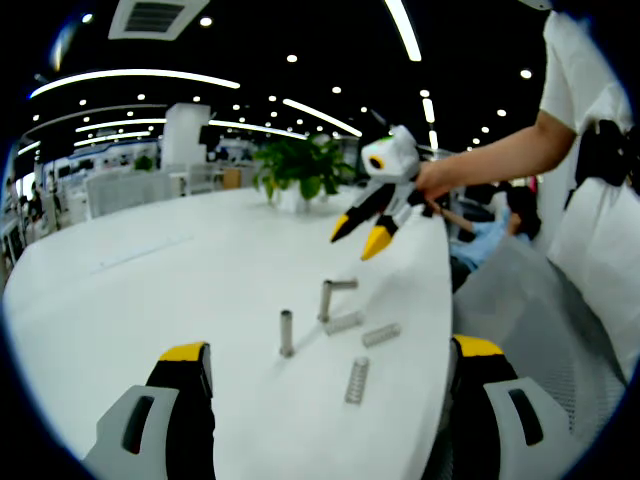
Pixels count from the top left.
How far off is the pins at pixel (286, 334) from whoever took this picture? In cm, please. ~19.1 cm
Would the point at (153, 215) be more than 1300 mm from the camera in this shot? No
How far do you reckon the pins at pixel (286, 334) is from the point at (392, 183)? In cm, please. ~27.8 cm
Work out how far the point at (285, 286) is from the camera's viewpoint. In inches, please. ~13.0 in
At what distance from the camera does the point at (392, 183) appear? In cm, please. ~33.1 cm
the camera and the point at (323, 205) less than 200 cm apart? Yes
